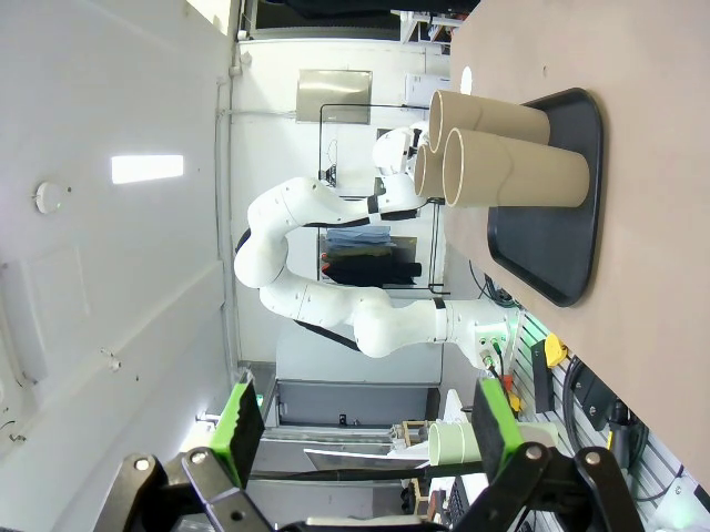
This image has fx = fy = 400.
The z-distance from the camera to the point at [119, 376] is 227 cm.
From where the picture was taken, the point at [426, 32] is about 343 cm away.
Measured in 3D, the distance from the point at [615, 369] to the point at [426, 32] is 397 cm.
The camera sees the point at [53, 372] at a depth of 164 cm.
